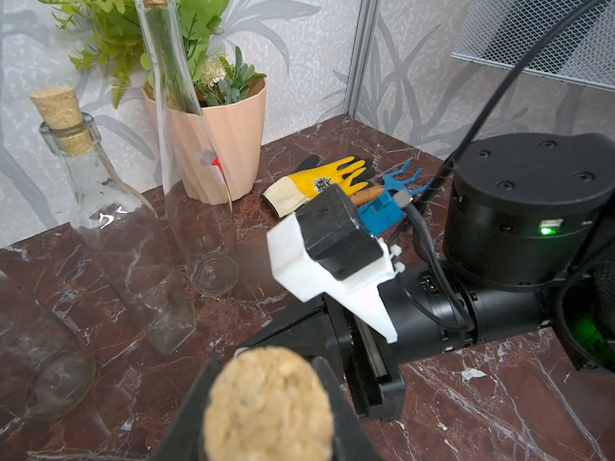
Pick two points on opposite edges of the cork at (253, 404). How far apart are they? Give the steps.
Real size ≈ 3.0 cm
Edges: (209, 404), (329, 404)
Size in the image = 329 − 209 = 120 px
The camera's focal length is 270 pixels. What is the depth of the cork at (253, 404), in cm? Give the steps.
Distance = focal length × real size / size in the image = 270 × 3.0 / 120 = 6.8 cm
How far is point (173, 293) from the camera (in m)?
0.277
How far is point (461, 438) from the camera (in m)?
0.265
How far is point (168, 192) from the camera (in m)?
0.272
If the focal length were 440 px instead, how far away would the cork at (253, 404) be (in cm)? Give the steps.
Distance = focal length × real size / size in the image = 440 × 3.0 / 120 = 11.0 cm
